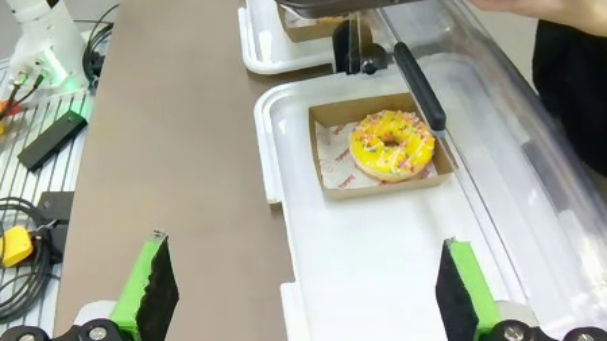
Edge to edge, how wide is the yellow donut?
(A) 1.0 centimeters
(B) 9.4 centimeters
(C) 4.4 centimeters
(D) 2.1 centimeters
(B)
